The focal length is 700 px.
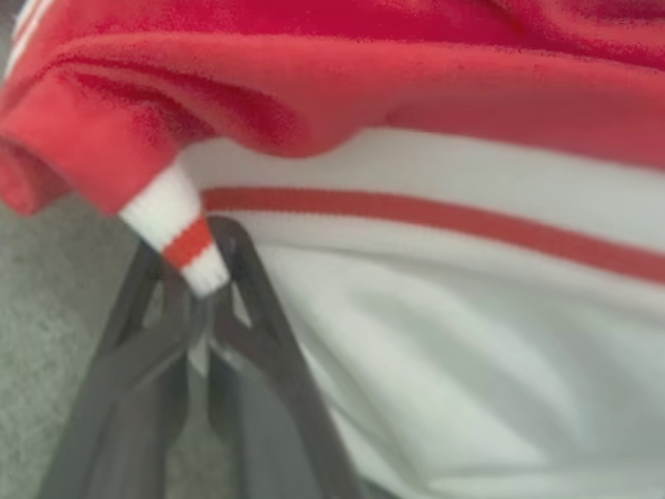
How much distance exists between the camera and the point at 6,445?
96 mm

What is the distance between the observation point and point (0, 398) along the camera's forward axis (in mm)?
99

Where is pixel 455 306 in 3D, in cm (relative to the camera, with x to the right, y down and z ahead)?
(1.6, 0.8, 10.1)

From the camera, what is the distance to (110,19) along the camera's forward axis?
0.090 m

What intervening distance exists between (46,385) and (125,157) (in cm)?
4.2

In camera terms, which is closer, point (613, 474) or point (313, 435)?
point (313, 435)

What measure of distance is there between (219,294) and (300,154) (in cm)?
2.2

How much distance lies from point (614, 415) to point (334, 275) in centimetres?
4.2

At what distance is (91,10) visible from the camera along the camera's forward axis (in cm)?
9.0

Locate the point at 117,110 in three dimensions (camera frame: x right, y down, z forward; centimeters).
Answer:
(-2.8, -1.8, 8.7)

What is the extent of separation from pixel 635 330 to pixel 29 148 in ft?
0.271

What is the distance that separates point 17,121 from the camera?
0.284 feet

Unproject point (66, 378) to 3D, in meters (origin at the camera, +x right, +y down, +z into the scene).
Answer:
(-0.042, 0.021, 0.105)

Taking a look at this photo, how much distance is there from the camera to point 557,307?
9.9 centimetres

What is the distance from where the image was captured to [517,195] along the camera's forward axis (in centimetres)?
9.4

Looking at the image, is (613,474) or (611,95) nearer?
(611,95)

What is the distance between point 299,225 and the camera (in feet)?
0.328

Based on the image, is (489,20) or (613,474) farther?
(613,474)

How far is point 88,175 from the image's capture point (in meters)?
0.086
